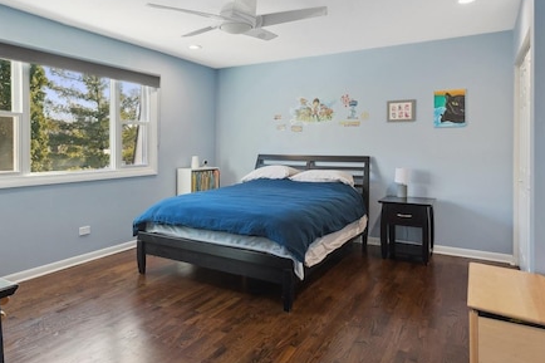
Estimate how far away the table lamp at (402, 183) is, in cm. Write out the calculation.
Opposite edges: (402, 167), (402, 198)
Physical span ≈ 35.7 cm
Apparent span = 198 − 167 = 31 px
Focal length ≈ 380 px
Distance from the camera = focal length × physical span / apparent span = 380 × 35.7 / 31 = 437.6 cm
